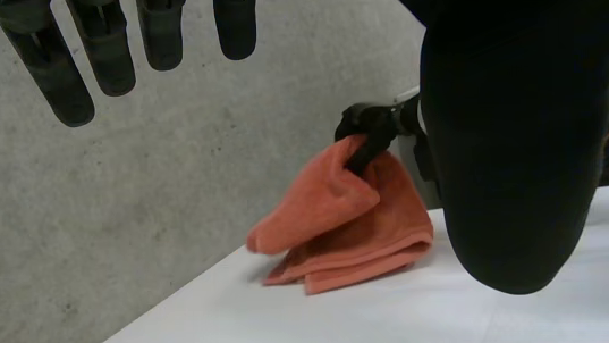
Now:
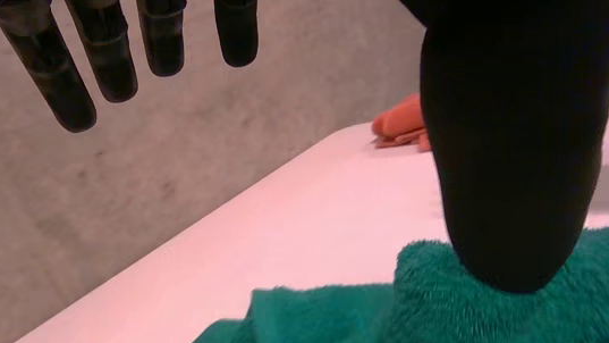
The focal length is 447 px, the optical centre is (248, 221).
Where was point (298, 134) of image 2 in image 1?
[212, 245]
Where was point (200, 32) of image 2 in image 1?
[111, 148]
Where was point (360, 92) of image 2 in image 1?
[273, 201]
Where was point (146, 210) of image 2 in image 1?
[42, 335]
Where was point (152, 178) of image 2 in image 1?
[51, 300]
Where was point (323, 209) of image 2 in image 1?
[228, 340]
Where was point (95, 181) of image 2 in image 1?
out of view
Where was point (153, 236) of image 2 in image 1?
out of view
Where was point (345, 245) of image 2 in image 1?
out of view
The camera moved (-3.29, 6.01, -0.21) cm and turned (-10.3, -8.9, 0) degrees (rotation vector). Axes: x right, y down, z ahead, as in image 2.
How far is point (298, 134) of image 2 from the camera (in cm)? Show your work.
Same point in image 1: (212, 245)
Lens distortion: small
Corrected for the turn = (212, 245) rotated by (10.3, 8.9, 0) degrees = (282, 164)
Parallax in y = 164 - 134 = 30 px
Pixels from centre = 164 - 221 = -57 px
Depth = (focal length * move down - pixels from centre * move ahead) / parallax = (447 * 6.01 - (-57) * (-0.21)) / 30 = (2686.47 - 11.97) / 30 = 2674.5 / 30 = 89.2 cm
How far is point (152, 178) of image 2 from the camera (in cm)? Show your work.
Same point in image 1: (51, 300)
Lens distortion: small
Corrected for the turn = (51, 300) rotated by (10.3, 8.9, 0) degrees = (132, 217)
Parallax in y = 217 - 178 = 39 px
Pixels from centre = 217 - 221 = -4 px
Depth = (focal length * move down - pixels from centre * move ahead) / parallax = (447 * 6.01 - (-4) * (-0.21)) / 39 = (2686.47 - 0.84) / 39 = 2685.63 / 39 = 68.9 cm
